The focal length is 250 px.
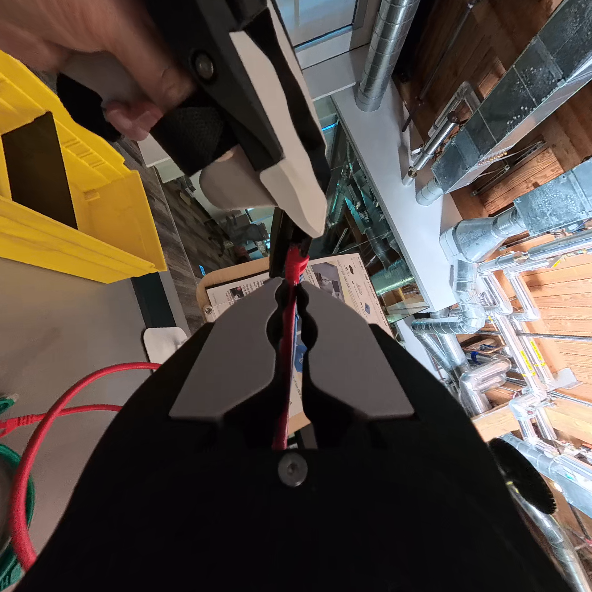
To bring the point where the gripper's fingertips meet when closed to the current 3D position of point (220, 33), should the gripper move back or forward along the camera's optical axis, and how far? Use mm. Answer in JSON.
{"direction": "back", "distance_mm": 69}

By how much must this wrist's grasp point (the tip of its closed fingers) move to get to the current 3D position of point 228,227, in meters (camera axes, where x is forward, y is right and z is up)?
(4.555, -1.273, 1.297)

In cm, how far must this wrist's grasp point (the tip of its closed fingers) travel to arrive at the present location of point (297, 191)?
5.1

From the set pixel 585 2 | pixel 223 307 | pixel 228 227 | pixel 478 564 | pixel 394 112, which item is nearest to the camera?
pixel 478 564

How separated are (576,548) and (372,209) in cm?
499.3

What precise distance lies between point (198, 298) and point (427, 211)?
3148 millimetres

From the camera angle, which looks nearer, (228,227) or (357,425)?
(357,425)

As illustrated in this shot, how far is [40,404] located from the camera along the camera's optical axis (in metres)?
0.267

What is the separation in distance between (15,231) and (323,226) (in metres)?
0.315

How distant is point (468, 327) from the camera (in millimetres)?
2644

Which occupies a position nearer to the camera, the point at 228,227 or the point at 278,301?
the point at 278,301

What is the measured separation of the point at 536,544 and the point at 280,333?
0.274ft

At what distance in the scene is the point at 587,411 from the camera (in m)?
2.203

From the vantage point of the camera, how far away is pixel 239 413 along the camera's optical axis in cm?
6.6

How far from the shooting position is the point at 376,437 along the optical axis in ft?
0.198

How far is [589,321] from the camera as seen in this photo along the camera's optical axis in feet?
7.571

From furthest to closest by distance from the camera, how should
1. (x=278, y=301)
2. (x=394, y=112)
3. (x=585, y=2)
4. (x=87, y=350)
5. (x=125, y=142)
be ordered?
(x=394, y=112)
(x=125, y=142)
(x=585, y=2)
(x=87, y=350)
(x=278, y=301)

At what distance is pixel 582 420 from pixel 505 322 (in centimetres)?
95.8

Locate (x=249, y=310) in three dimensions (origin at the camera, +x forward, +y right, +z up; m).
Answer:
(0.103, -0.019, -0.006)

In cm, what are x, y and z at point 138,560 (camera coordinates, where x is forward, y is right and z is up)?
(3.9, -2.5, -4.2)

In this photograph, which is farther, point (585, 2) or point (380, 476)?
point (585, 2)

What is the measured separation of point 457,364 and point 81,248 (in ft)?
12.951

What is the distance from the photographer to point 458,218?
289.4 centimetres

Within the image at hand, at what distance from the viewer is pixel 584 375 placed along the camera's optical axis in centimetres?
254.4

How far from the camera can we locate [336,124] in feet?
13.779

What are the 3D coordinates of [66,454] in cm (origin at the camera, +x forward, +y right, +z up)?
(27.3, -25.2, -17.4)

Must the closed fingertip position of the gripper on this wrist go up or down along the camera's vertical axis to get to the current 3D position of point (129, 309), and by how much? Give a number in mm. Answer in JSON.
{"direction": "down", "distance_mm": 31}
